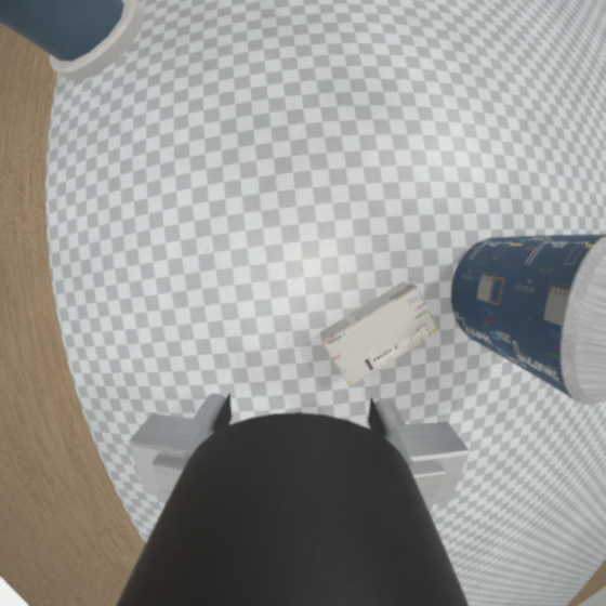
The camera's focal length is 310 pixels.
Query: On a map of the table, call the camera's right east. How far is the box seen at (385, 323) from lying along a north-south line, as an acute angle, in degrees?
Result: 55°
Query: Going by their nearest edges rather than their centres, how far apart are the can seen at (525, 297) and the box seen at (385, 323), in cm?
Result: 2 centimeters
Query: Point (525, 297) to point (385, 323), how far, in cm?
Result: 8 centimeters
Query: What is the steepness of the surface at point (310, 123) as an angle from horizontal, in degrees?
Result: 0°
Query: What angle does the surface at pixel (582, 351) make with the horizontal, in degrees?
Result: 0°
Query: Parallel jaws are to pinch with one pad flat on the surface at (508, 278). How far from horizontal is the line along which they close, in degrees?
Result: 0°
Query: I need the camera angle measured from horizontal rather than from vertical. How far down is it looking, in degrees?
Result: 81°
